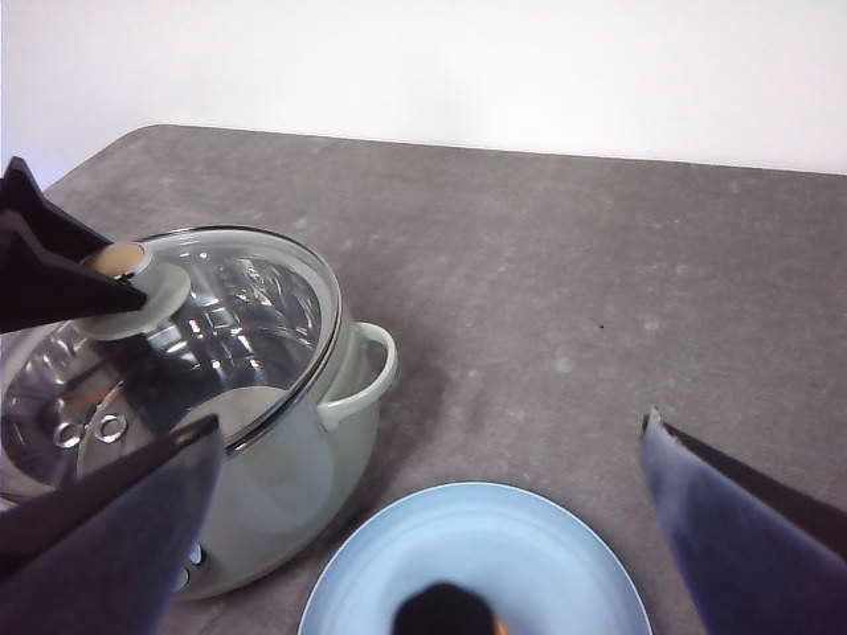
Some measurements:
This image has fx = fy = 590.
- Vertical TCP aim correction toward the plate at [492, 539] (wrist cam): down
- the plate side-to-side offset relative to the gripper (centimetres): right 3.9
- lens-to-lid distance (centimetres): 44.3
- the lid sideways correction (centimetres): left 24.9
- distance from camera to the plate (centimetres): 39.4
